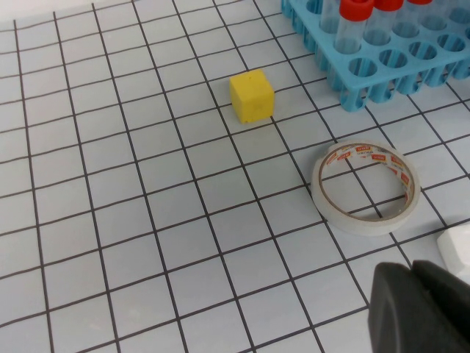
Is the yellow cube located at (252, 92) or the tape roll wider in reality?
the tape roll
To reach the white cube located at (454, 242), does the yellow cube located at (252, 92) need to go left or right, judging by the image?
right
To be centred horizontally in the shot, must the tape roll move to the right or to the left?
left
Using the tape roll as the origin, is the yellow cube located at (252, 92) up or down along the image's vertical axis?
up
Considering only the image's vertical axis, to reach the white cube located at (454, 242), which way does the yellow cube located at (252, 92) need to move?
down
